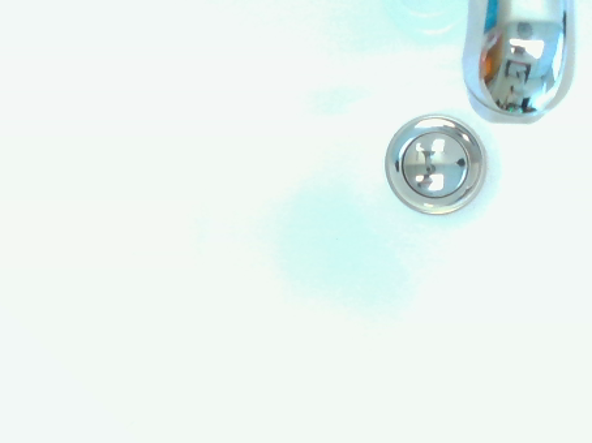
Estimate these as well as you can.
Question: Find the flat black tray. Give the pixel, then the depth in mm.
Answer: I don't see a flat black tray.

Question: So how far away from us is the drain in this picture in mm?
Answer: The drain sits about 502 mm away.

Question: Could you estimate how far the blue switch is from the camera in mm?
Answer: I don't see the blue switch anywhere in the frame.

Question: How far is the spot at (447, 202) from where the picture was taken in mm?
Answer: Looks like 500 mm.

